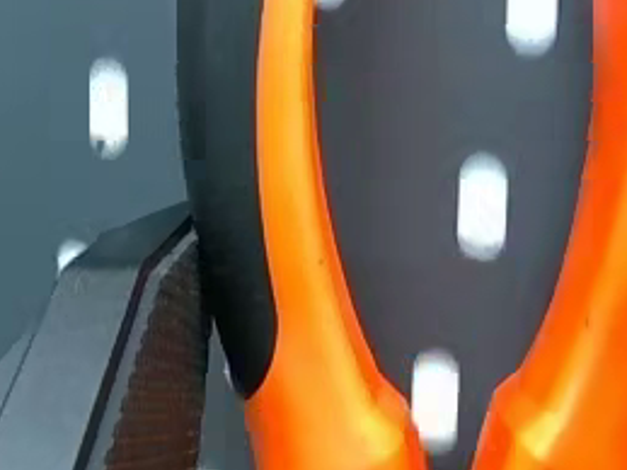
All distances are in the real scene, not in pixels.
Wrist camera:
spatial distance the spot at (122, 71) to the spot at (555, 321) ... 2.3 inches.
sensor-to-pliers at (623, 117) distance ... 3.3 inches.
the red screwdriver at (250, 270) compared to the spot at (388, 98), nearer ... No red screwdriver in this image.
